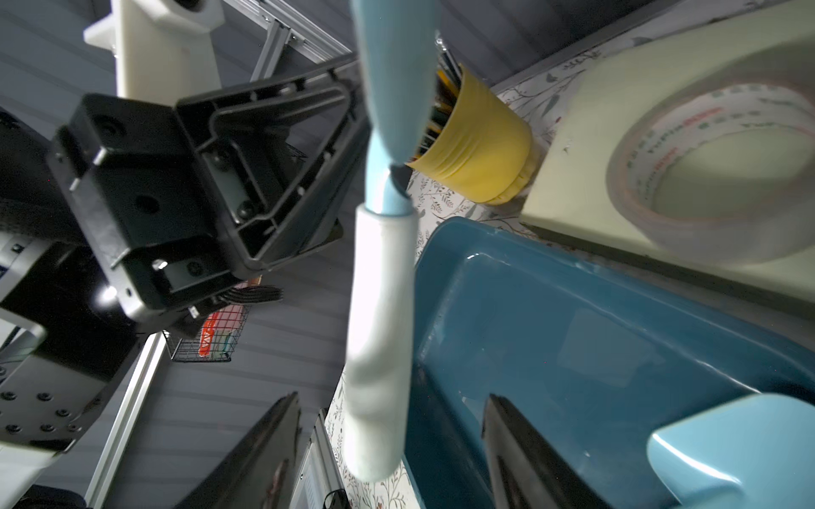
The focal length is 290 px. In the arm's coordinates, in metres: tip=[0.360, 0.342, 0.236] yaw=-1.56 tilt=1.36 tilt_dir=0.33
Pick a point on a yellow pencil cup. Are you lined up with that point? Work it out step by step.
Yellow pencil cup: pixel (482, 158)
Going straight down, the gripper lands at: (396, 412)
Offset right in the image ~ 0.001 m
Offset up in the image ~ 0.249 m
Image right, in the arm's axes = (cos(yaw), sin(yaw)) = (cos(-1.56), sin(-1.56)) = (0.011, -1.000)
Image up, in the arm's axes = (-sin(yaw), cos(yaw)) = (1.000, 0.011)
Move = offset right * image right + offset up * image up = 0.001 * (0.011, -1.000) + 0.249 * (1.000, 0.011) = (0.249, 0.002) m
New position = tip + move = (0.360, 0.342) + (0.249, 0.002) = (0.609, 0.344) m
Length of the move = sqrt(0.249**2 + 0.002**2) = 0.249 m
Lined up (within 0.02 m)? 0.249 >= 0.02, so no
